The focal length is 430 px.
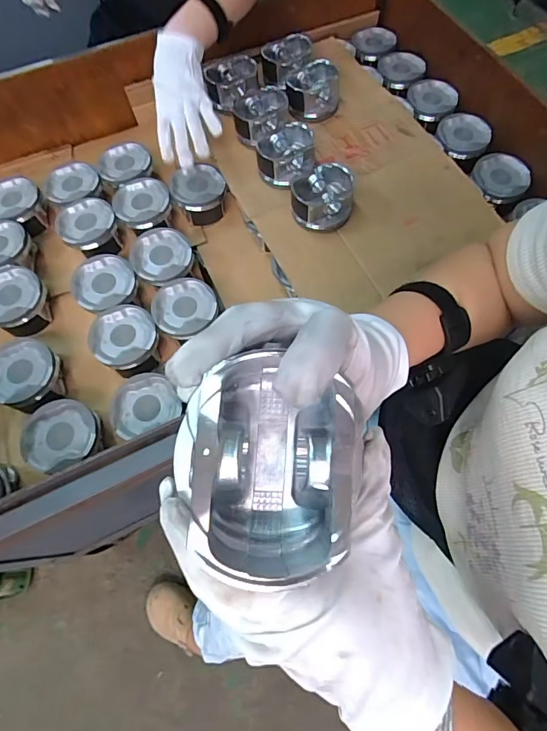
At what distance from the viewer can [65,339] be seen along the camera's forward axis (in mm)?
676

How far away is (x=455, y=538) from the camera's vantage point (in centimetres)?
37.5

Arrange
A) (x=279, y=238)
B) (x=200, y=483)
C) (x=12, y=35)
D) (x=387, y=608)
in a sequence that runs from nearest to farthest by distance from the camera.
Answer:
1. (x=200, y=483)
2. (x=387, y=608)
3. (x=279, y=238)
4. (x=12, y=35)

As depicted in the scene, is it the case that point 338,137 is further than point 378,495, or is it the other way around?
point 338,137

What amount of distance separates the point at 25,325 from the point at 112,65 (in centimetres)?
48.5

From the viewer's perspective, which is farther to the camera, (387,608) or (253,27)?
(253,27)

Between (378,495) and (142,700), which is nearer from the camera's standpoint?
(378,495)

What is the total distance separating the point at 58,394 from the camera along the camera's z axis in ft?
2.056

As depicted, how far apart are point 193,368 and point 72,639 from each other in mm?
1093

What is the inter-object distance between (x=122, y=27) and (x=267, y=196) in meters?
0.564

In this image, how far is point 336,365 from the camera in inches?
7.10

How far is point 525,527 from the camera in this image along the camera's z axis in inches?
10.17

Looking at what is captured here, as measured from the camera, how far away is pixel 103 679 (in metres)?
0.992

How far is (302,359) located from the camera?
17.2 cm

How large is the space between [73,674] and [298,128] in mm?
1181

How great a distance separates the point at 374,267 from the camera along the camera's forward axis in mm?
616

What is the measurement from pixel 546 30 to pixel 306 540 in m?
2.712

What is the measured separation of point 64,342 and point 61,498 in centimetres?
28.8

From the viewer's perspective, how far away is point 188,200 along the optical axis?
0.694 m

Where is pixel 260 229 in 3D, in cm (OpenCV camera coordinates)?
(-2.0, -21.1, 65.1)

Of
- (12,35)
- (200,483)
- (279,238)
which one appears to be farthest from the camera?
(12,35)

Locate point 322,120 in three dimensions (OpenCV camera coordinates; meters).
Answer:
(0.088, -0.438, 0.733)

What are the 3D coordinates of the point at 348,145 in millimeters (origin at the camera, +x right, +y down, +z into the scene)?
(130, -381, 712)
